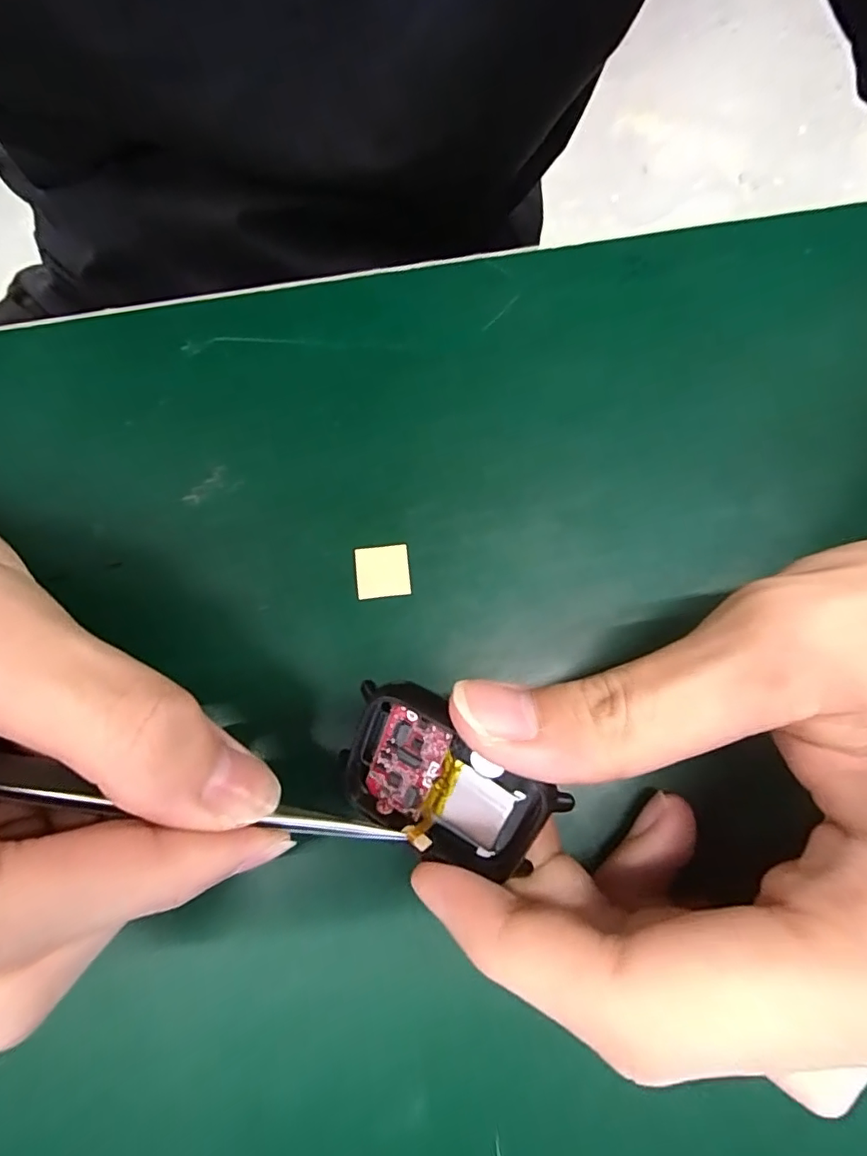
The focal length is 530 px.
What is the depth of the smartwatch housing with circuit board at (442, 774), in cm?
11.9
